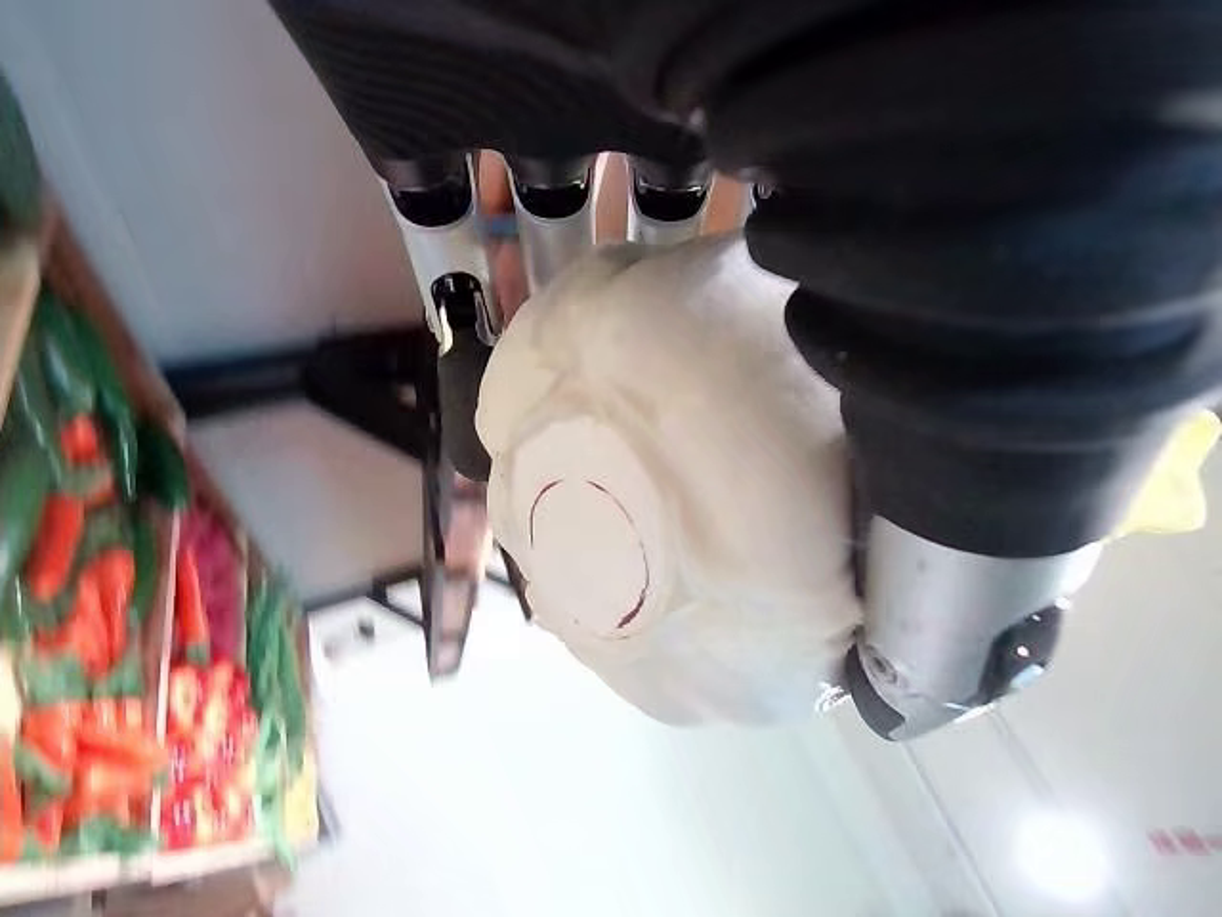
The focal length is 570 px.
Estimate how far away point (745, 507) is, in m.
0.088
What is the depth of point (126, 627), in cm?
50.5
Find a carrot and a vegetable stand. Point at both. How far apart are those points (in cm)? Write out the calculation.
Carrot: at (62, 524), depth ≈ 39.6 cm
Vegetable stand: at (107, 725), depth ≈ 46.7 cm
Offset in the image plane ≈ 17.4 cm
Depth offset = 46.7 − 39.6 = 7.1 cm
Distance = √(offset in the image plane² + depth offset²) = √(17.4² + 7.1²) = 18.8 cm
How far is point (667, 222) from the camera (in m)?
0.125
